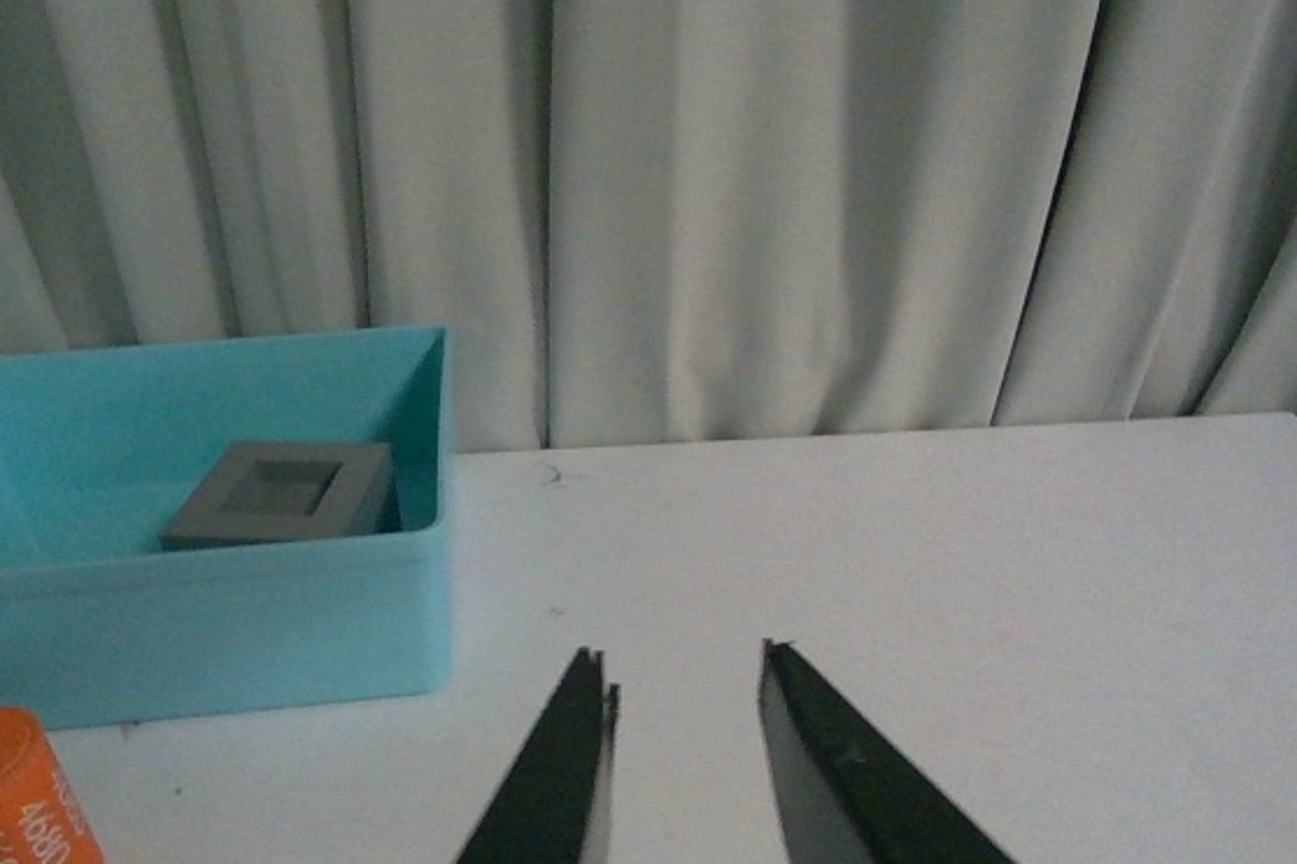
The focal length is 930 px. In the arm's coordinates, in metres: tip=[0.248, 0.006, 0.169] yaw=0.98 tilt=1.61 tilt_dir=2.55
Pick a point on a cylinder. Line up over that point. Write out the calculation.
Cylinder: pixel (1, 823)
Spot straight below the gripper: below the picture
Gap right in the picture ≈ -0.212 m
Gap up in the picture ≈ 0.143 m
Picture right, in the arm's axes = (cos(yaw), sin(yaw)) = (cos(0.98), sin(0.98)) = (0.557, 0.830)
Picture up, in the arm's axes = (-sin(yaw), cos(yaw)) = (-0.830, 0.557)
Move = gap right × picture right + gap up × picture up = -0.212 × (0.557, 0.830) + 0.143 × (-0.830, 0.557) = (-0.237, -0.096) m
New position = tip + move = (0.248, 0.006) + (-0.237, -0.096) = (0.011, -0.090) m
Length of the move = √((-0.237)² + (-0.096)²) = 0.256 m
Already lined up (within 0.02 m)? 0.256 ≥ 0.02, so no
